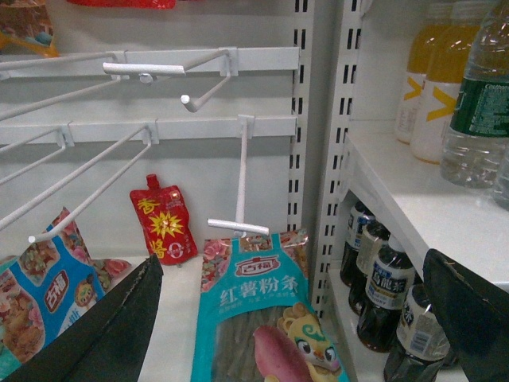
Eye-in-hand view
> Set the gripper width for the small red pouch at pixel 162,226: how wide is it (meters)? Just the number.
0.090
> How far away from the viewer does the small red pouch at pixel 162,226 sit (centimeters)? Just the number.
57.9
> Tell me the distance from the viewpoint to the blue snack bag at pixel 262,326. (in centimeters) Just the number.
42.8
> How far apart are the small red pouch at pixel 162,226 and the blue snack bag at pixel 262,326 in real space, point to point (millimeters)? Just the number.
265
